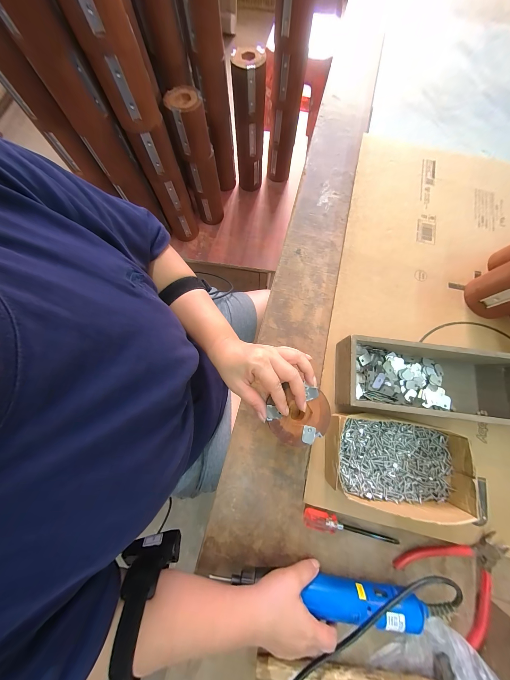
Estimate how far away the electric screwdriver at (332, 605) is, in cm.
28.5
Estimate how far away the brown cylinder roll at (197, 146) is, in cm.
57.9
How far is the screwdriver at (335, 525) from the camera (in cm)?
31.3
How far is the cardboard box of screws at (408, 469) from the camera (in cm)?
31.2
